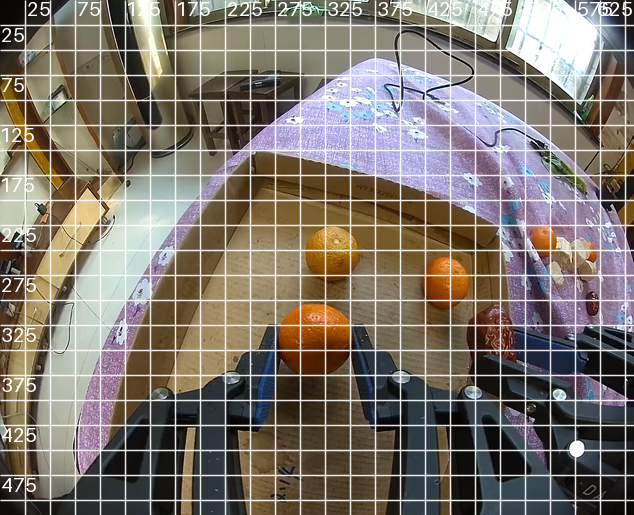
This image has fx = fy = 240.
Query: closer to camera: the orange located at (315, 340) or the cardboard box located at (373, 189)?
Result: The orange
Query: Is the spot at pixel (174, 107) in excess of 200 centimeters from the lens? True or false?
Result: False
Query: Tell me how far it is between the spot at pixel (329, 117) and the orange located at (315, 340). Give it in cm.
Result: Around 26.4 centimeters
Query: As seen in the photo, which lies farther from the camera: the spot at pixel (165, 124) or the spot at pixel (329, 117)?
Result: The spot at pixel (165, 124)
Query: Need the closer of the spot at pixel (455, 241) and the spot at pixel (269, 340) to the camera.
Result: The spot at pixel (269, 340)
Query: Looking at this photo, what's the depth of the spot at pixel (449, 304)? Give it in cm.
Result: Around 14.3 centimeters
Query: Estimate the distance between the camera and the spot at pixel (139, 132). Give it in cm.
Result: Around 129.8 centimeters
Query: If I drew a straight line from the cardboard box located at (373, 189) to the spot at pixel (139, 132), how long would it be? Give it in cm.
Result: Around 206.7 centimeters
